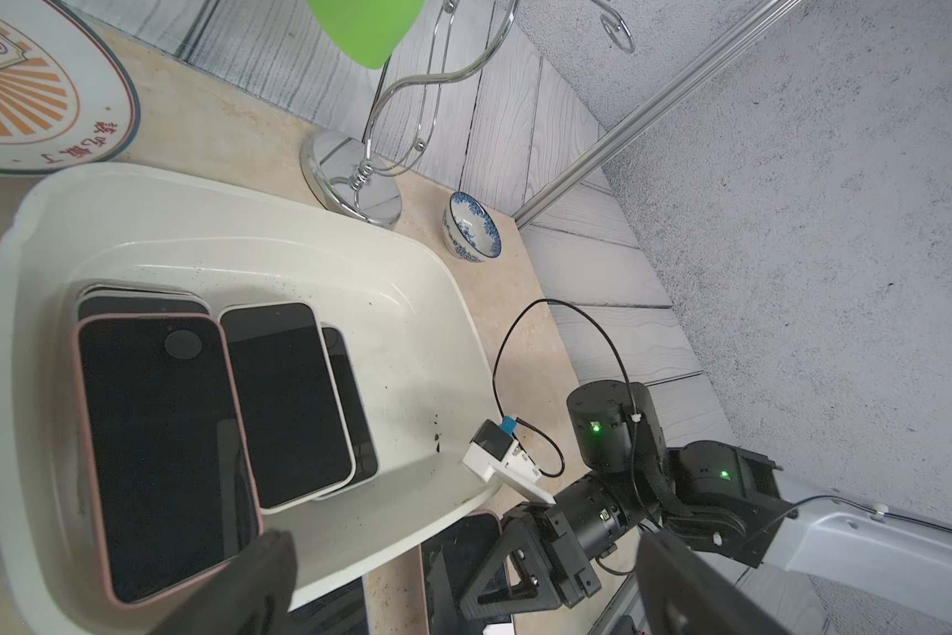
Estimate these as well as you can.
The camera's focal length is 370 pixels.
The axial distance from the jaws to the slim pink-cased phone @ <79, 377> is 3.9 in.
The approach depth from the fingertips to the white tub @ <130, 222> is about 8.1 in.
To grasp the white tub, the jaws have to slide left.
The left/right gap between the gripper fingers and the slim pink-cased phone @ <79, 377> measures 7.7 in to the left.
